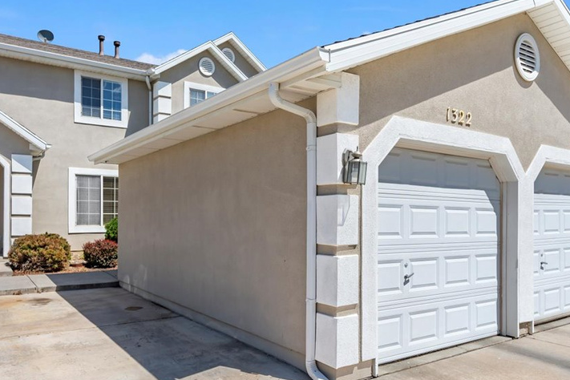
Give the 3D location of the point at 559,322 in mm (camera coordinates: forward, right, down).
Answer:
(7132, 4295, 2102)

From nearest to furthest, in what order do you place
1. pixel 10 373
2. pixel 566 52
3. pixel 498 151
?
1. pixel 10 373
2. pixel 498 151
3. pixel 566 52

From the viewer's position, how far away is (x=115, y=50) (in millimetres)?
17918

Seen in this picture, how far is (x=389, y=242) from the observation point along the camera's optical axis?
4.93 metres

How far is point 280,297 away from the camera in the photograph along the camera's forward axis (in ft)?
15.9

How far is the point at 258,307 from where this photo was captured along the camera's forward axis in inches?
205

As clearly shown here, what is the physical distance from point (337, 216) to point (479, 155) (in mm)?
2766

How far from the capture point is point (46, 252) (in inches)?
417

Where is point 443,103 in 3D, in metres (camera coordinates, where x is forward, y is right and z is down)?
(5.39, 1.84, -0.99)

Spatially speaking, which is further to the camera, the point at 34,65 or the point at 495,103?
the point at 34,65

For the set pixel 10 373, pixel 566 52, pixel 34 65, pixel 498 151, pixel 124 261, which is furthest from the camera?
pixel 34 65

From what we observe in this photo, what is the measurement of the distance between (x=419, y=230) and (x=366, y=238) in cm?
106

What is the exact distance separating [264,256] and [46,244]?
8246mm

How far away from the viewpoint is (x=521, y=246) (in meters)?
6.17

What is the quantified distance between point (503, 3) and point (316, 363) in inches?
192

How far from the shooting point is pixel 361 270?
4.43 metres

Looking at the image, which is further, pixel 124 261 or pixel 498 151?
pixel 124 261

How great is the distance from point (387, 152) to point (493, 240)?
2539mm

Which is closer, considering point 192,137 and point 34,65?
point 192,137

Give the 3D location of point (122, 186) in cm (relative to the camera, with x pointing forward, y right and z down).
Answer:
(976, -368, -8)

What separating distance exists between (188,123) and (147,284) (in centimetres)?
382

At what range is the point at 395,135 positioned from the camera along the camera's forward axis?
4.83 meters

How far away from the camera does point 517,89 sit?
6.44 meters
